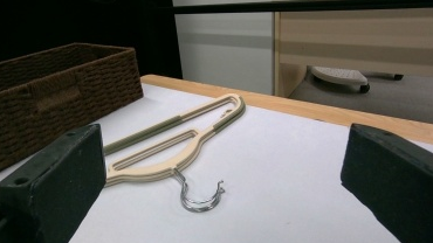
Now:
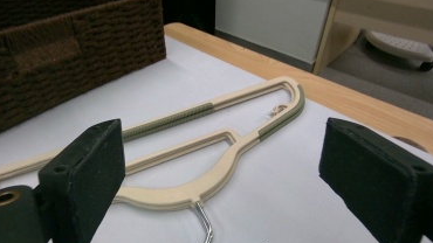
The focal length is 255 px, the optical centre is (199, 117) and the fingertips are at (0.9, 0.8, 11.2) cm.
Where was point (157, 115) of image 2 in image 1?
[140, 128]
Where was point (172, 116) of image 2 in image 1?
[152, 127]
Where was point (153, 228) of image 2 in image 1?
[147, 190]
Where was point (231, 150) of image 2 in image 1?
[195, 138]
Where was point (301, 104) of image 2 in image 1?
[242, 107]
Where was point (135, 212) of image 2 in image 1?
[133, 185]
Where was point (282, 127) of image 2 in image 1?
[231, 123]
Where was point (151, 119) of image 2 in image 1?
[136, 131]
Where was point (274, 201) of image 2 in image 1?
[227, 162]
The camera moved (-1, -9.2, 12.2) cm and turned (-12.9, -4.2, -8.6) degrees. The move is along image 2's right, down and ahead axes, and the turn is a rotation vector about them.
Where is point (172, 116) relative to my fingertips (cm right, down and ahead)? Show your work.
Same point in image 1: (152, 127)
Lens distortion: small
With the camera's turn undone = (152, 127) rotated by (12.9, 4.2, 8.6) degrees = (174, 64)
Parallax in y = 64 - 116 = -52 px
Pixels from centre = 64 - 117 = -53 px
Depth = (focal length * move down - pixels from centre * move ahead) / parallax = (255 * (-9.2) - (-53) * 12.2) / (-52) = (-2346 - (-646.6)) / (-52) = -1699.4 / (-52) = 32.7 cm
Right of the camera = (x - centre x) * depth / focal length = (172 - 199) * 32.7 / 255 = -3.5 cm
Down from the camera = (y - centre y) * depth / focal length = (116 - 117) * 32.7 / 255 = -0.1 cm
Offset = (right, down, depth) - fingertips = (-3.5, -0.1, 32.7) - (0.9, 0.8, 11.2) = (-4.4, -0.9, 21.5) cm
Between the fingers? no
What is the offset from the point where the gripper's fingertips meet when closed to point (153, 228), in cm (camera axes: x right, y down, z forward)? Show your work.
Same point in image 1: (147, 190)
Lens distortion: small
With the camera's turn undone = (147, 190) rotated by (12.9, 4.2, 8.6) degrees = (162, 124)
Parallax in y = 124 - 228 = -104 px
Pixels from centre = 124 - 117 = 7 px
Depth = (focal length * move down - pixels from centre * move ahead) / parallax = (255 * (-9.2) - 7 * 12.2) / (-104) = (-2346 - 85.4) / (-104) = -2431.4 / (-104) = 23.4 cm
Right of the camera = (x - centre x) * depth / focal length = (153 - 199) * 23.4 / 255 = -4.2 cm
Down from the camera = (y - centre y) * depth / focal length = (228 - 117) * 23.4 / 255 = 10.2 cm
Offset = (right, down, depth) - fingertips = (-4.2, 10.2, 23.4) - (0.9, 0.8, 11.2) = (-5.1, 9.4, 12.2) cm
Between the fingers? no
